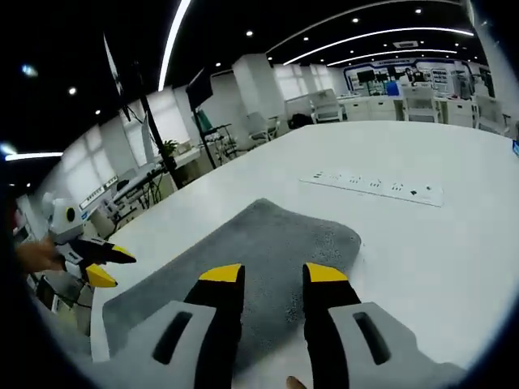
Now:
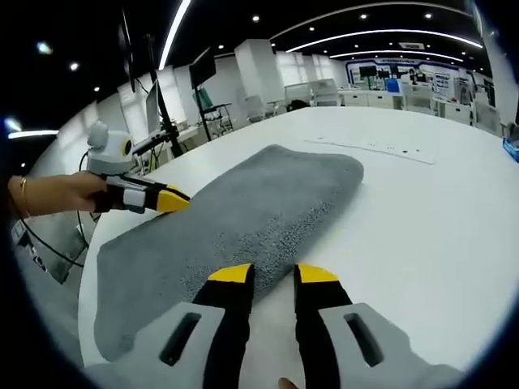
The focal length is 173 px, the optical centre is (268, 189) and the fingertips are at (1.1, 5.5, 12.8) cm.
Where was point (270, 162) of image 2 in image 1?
[258, 223]
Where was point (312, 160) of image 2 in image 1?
[303, 224]
